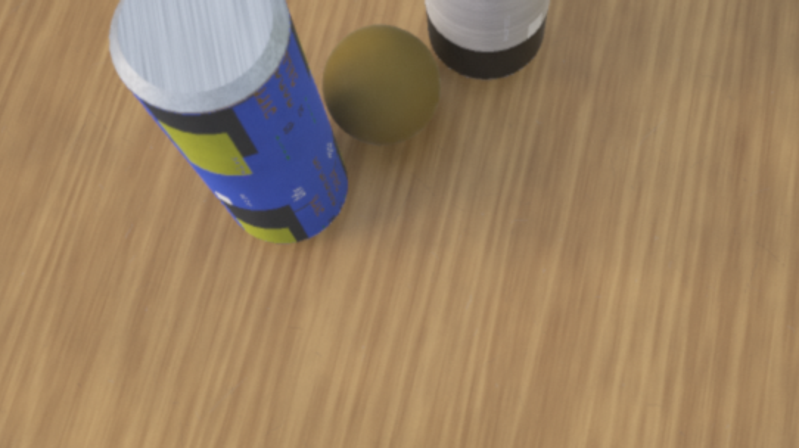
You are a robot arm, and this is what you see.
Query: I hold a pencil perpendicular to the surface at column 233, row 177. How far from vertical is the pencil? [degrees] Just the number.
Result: 90
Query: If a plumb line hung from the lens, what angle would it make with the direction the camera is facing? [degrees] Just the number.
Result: 19
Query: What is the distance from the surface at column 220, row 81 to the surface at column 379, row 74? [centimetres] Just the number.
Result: 10.4
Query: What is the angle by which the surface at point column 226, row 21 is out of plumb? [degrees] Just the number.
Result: 90
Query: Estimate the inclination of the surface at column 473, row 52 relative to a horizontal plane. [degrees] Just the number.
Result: 90
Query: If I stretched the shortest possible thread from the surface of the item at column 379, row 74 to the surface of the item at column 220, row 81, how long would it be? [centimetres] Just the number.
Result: 0.5
